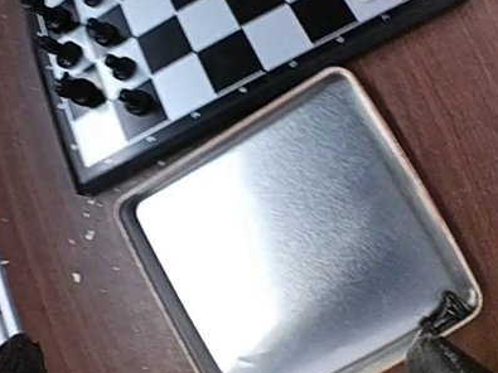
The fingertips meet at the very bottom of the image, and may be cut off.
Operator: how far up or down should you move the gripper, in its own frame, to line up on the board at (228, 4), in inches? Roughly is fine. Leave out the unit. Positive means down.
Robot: -2
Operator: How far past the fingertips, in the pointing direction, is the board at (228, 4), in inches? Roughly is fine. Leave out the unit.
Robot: 8
